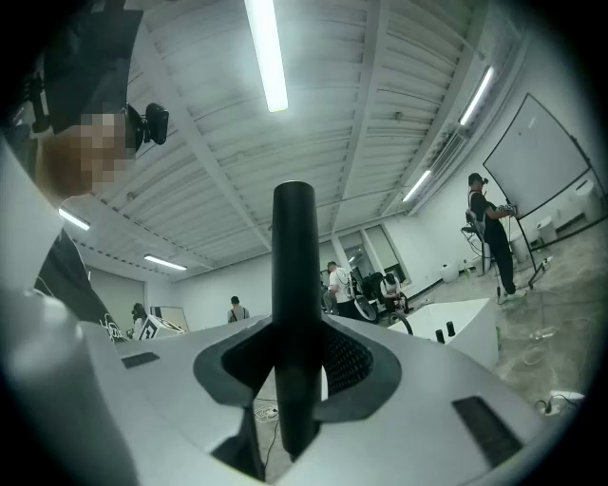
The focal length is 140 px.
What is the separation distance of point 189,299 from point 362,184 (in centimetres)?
542.8

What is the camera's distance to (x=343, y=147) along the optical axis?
172.4cm

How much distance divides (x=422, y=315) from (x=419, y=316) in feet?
0.11

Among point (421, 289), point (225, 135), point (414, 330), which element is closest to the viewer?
point (414, 330)

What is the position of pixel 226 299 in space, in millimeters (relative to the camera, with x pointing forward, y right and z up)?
(3460, -2067, -1467)

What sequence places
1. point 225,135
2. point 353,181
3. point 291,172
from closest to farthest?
point 225,135, point 291,172, point 353,181

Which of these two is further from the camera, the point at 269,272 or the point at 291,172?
the point at 269,272

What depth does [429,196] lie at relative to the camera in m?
3.08

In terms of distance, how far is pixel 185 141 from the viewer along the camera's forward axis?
1.00 meters

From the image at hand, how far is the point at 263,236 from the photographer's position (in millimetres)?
2995

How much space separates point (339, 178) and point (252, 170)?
1448mm

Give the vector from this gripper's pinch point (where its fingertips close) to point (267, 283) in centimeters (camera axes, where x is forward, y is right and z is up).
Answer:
(350.1, -92.6, -94.3)

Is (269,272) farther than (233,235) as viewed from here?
Yes

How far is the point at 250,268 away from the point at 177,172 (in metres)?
2.91

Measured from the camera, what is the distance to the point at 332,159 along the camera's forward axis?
1890 millimetres

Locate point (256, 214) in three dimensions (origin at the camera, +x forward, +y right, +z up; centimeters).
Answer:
(251.9, -84.6, 55.6)

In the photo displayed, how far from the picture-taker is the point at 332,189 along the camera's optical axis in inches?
99.20

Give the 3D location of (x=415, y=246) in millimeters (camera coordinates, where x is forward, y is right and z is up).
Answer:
(3672, 3401, -31)

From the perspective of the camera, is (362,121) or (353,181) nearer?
(362,121)

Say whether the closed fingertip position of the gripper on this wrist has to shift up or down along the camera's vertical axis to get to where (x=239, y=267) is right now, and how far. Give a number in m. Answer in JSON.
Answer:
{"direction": "down", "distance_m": 0.558}

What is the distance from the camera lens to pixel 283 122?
4.027ft

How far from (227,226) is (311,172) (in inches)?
70.44

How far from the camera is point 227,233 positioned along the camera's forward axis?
2712 mm

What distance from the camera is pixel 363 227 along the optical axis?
405.1 centimetres

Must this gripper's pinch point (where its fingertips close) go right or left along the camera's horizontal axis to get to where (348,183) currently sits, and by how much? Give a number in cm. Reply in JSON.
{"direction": "right", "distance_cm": 76.7}

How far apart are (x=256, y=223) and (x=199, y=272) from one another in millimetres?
2634

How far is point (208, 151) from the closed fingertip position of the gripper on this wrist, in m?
1.78
